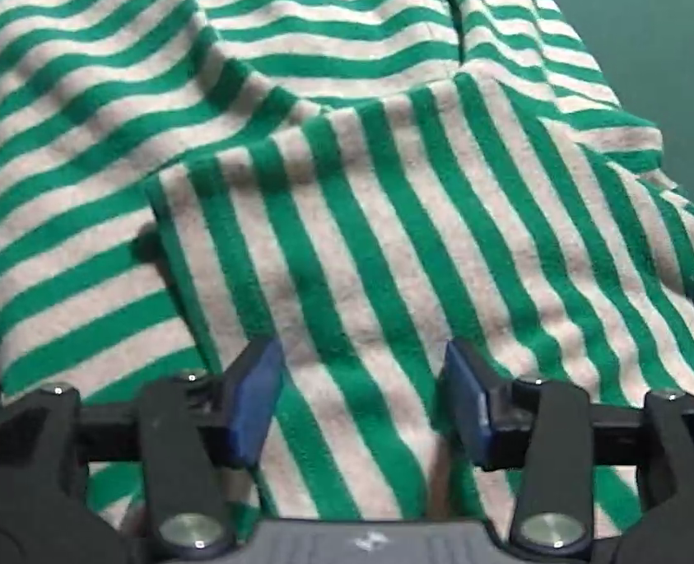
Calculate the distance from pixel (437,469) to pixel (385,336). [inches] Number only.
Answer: 1.6
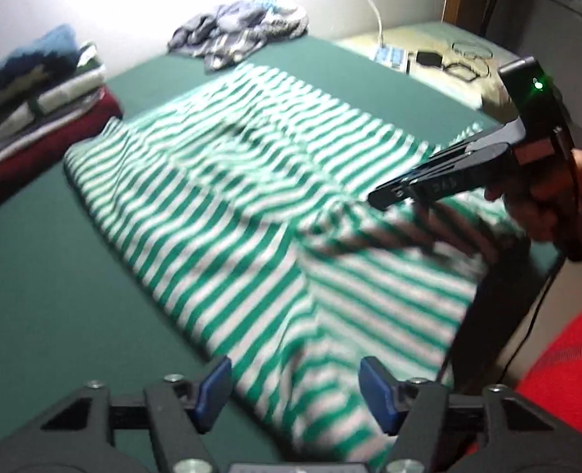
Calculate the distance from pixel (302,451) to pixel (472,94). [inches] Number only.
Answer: 35.3
